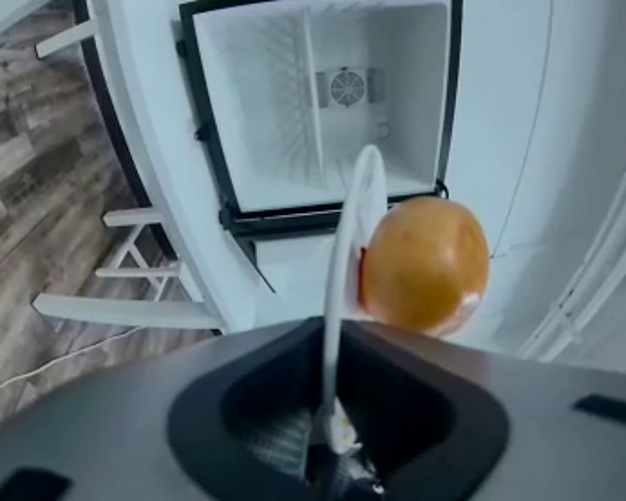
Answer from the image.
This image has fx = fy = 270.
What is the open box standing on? a white table
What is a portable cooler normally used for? keeping food and drinks cold
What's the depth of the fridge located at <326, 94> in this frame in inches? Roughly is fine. ~23 inches.
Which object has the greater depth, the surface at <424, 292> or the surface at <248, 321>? The surface at <248, 321>.
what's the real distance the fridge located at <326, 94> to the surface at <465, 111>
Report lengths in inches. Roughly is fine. ~34 inches.
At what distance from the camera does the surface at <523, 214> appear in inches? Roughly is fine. ~59 inches.
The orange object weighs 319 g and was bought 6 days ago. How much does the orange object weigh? The orange object weighs 319 g.
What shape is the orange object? roughly round
